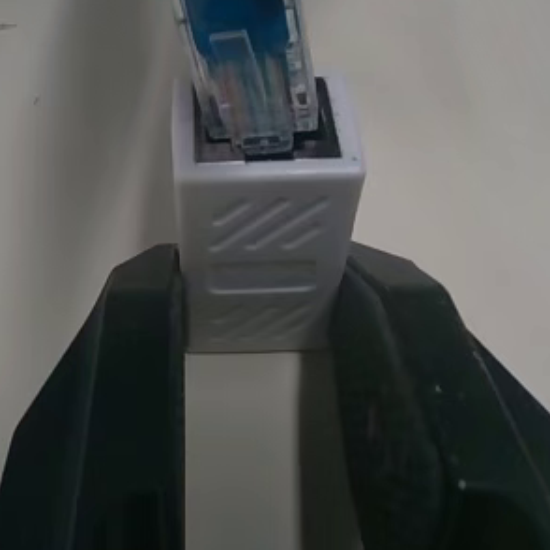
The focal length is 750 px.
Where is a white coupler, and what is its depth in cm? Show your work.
Position in the image: (260, 242)
Endpoints: (178, 221), (355, 210)
Size in pixels = √((355 − 178)² + (221 − 210)²) = 177 px
Physical size ≈ 1.9 cm
Distance = focal length × physical size ÷ size in pixels = 750 × 1.9 ÷ 177 = 8.1 cm
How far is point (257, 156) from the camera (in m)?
0.079
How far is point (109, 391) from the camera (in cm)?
6.7
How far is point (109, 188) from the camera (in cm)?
12.0
